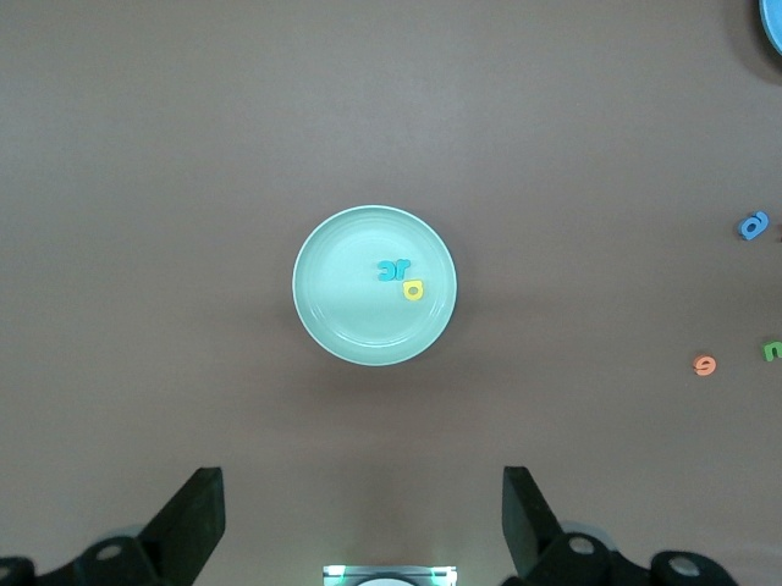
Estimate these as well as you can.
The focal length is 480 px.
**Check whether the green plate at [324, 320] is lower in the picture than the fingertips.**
No.

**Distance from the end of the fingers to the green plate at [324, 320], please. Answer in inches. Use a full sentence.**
The gap between the jaw tips and the green plate at [324, 320] is about 17.4 inches.

